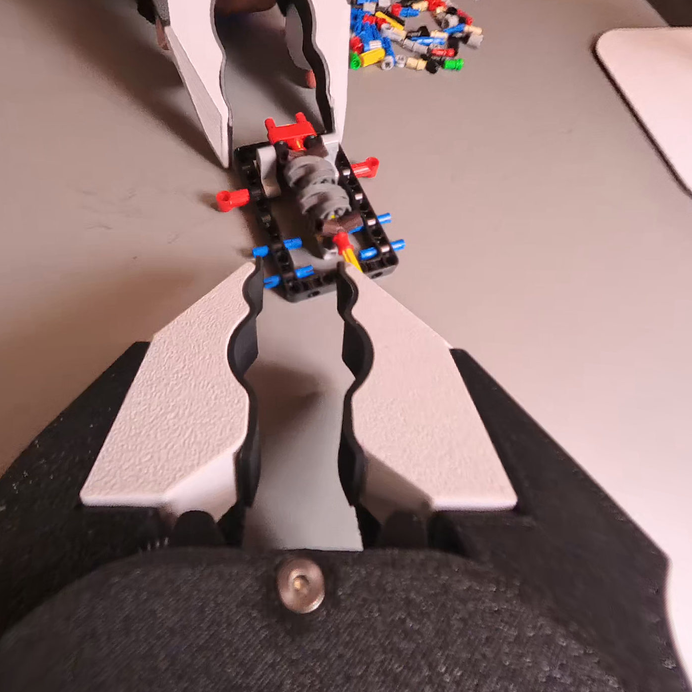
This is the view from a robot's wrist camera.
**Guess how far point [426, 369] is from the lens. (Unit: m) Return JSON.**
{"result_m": 0.091}

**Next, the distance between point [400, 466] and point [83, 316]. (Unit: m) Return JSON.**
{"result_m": 0.156}

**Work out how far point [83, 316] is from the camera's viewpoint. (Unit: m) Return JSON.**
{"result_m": 0.163}

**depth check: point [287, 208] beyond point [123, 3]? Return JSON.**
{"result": false}

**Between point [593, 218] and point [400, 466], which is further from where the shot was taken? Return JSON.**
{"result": "point [593, 218]"}

